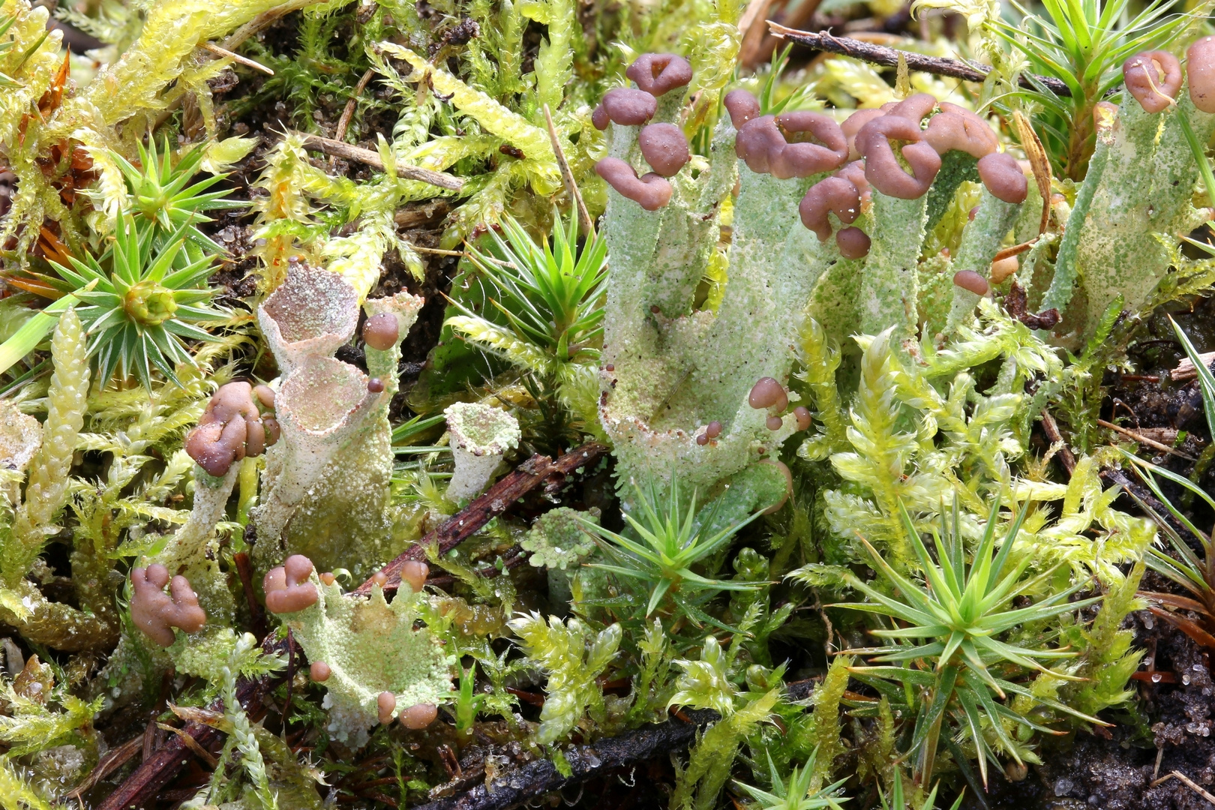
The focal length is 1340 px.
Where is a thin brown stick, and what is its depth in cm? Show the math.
Position in the image: (907, 56)
Endpoints: (768, 27), (1069, 92)
Size in pixels = sqrt((1069 - 768)^2 + (92 - 27)^2) = 308 px
Physical size: about 2.4 cm
Depth = focal length * physical size / size in pixels = 1340 * 2.4 / 308 = 10.4 cm
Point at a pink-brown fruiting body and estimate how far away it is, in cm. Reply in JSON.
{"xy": [795, 152], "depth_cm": 7.4}
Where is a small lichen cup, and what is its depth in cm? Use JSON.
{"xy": [478, 445], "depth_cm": 8.1}
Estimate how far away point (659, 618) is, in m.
0.08
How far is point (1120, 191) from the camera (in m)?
0.09
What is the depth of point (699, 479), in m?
0.08
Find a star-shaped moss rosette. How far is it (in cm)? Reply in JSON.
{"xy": [141, 301], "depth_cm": 9.0}
